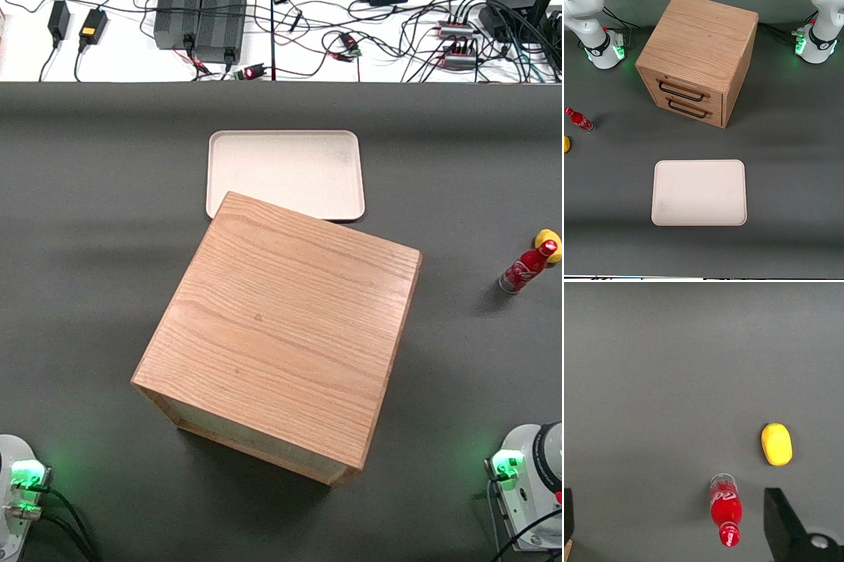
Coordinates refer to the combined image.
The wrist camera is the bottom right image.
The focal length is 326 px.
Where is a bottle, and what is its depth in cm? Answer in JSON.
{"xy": [725, 510], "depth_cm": 50.6}
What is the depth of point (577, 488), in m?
0.654
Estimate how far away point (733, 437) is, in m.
0.631
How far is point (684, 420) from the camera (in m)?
0.632
